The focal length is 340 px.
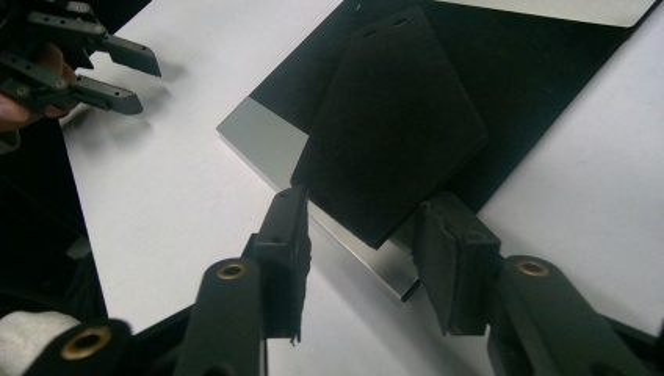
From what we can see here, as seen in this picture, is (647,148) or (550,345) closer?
(550,345)

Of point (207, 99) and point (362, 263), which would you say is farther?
point (207, 99)

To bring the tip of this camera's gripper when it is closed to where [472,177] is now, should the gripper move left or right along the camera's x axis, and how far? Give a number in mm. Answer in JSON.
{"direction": "right", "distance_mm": 44}

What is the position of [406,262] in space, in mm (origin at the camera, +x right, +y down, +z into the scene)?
(27, 27, 123)

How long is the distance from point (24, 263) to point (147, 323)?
0.343 metres

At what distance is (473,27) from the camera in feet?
0.545

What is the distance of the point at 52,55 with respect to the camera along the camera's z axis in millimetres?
276

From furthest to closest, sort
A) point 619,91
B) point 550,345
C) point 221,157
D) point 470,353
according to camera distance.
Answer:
point 221,157
point 619,91
point 470,353
point 550,345

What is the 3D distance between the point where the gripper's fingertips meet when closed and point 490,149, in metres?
0.059

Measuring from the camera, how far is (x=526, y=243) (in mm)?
110

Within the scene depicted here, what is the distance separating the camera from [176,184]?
0.687 feet

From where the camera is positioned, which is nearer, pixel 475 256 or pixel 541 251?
pixel 475 256

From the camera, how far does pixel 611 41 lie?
13.3 cm

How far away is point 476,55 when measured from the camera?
0.513 feet

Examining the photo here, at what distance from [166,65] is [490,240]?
325 millimetres

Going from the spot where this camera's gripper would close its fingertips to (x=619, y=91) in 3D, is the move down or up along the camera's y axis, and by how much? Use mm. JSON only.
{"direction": "up", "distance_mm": 41}

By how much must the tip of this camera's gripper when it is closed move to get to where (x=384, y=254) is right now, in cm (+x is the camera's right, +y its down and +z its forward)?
(1.1, 1.9, 1.5)

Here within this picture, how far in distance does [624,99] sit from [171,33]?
1.219ft

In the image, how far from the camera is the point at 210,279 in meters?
0.064

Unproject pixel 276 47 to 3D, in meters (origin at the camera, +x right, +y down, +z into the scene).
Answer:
(-0.039, -0.099, 0.241)

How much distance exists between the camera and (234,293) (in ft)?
0.199

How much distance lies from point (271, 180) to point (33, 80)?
19.5 cm

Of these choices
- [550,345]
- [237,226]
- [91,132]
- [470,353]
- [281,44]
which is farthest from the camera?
[91,132]

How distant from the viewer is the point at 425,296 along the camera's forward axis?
11.5 centimetres

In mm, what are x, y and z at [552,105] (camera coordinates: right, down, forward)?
(84, -31, 129)

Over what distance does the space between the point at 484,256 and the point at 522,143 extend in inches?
3.07
